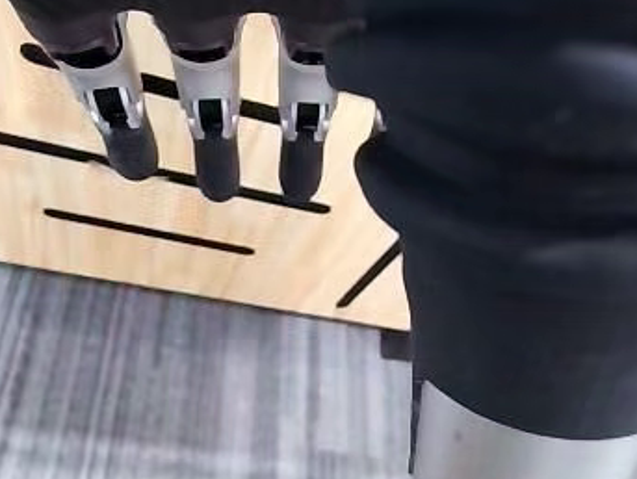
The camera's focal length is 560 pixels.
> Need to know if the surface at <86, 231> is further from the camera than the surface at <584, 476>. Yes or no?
Yes.
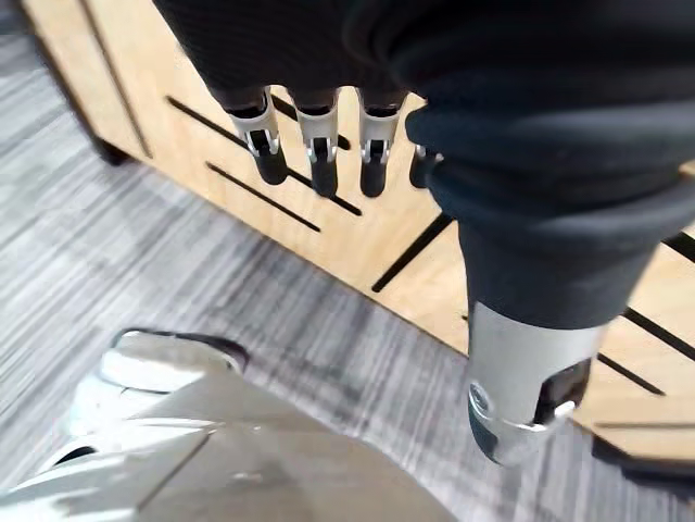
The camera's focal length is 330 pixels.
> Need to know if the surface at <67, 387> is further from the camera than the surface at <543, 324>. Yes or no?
Yes.
